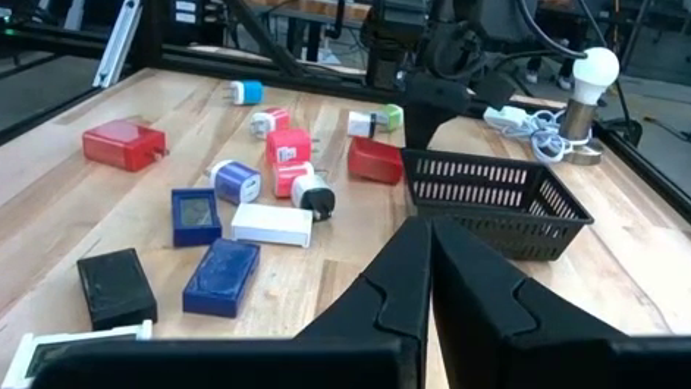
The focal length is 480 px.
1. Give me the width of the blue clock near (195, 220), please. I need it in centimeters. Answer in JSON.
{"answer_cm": 3.3}
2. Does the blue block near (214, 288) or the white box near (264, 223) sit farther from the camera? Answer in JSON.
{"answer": "white box"}
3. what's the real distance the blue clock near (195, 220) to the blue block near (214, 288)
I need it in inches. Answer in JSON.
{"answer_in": 3.4}
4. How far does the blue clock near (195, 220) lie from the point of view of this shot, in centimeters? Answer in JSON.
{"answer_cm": 37.3}
